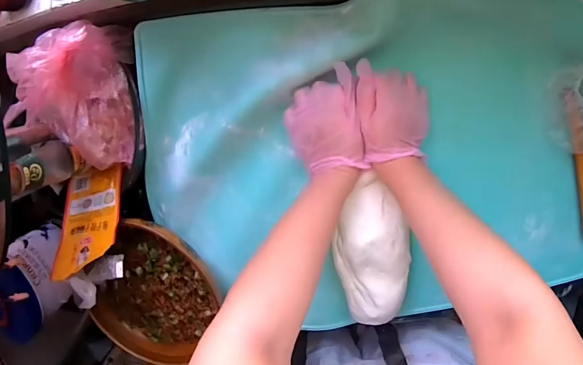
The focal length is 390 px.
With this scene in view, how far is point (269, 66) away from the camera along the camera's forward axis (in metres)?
0.45

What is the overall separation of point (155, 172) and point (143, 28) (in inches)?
7.89

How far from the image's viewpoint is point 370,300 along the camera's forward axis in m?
0.50

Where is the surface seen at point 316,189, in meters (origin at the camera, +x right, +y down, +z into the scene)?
(0.027, 0.008, 0.422)

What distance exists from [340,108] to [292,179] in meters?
0.13

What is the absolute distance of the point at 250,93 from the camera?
0.46m

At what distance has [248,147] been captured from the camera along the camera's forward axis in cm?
51.6

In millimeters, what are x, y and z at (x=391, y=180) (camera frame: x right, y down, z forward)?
(113, -2, 432)

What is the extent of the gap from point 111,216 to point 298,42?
33.0 cm

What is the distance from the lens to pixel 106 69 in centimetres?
44.2

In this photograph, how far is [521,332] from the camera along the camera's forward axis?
26.5 centimetres

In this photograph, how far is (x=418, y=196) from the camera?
386mm

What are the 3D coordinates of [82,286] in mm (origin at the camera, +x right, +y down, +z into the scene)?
(-253, 120, 404)

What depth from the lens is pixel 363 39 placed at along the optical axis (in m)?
0.42

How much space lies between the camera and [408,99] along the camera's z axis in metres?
0.44

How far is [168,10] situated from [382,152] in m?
0.32
